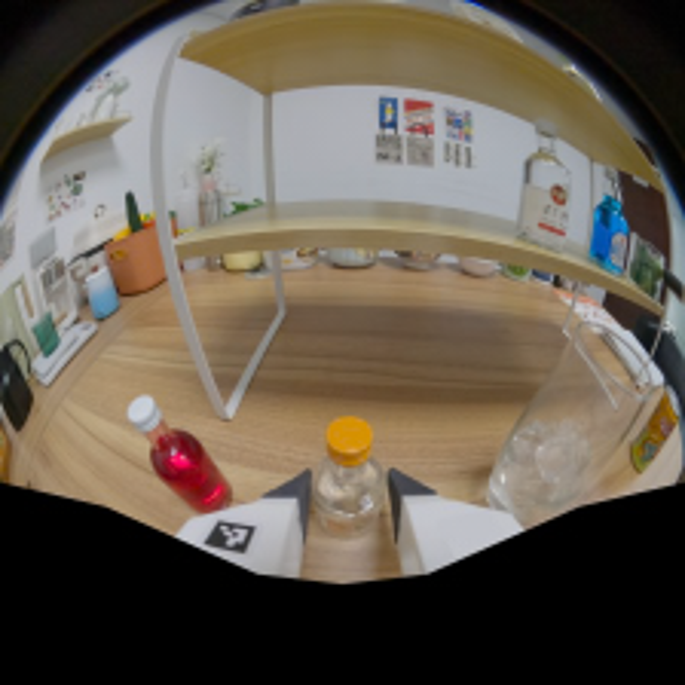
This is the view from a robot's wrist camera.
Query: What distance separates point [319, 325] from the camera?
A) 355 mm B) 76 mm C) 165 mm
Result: A
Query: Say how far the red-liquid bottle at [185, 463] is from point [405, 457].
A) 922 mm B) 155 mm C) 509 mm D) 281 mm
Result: B
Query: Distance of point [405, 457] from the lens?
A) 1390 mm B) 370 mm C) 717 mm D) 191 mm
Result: D
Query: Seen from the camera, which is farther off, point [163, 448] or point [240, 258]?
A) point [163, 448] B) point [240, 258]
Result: B
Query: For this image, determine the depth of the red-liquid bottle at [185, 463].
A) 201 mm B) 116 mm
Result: B
